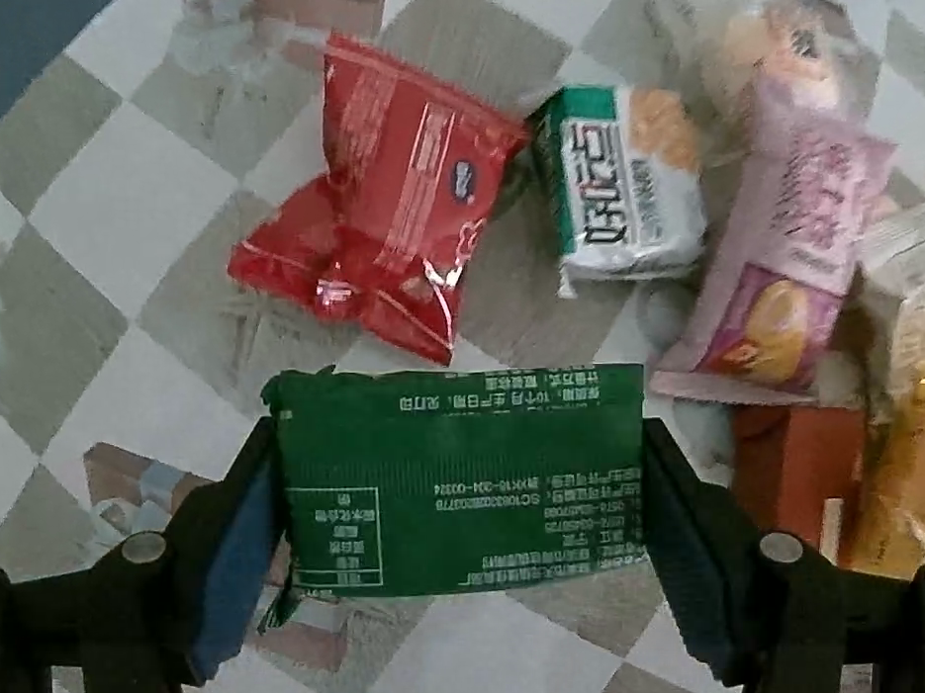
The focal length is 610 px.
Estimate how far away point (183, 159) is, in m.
0.20
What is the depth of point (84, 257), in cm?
18.8
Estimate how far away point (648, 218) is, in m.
0.18
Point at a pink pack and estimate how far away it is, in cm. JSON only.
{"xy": [780, 273], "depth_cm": 16.3}
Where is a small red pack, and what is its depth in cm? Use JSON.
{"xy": [378, 241], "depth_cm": 16.1}
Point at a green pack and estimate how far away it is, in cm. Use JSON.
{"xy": [421, 482], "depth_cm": 9.4}
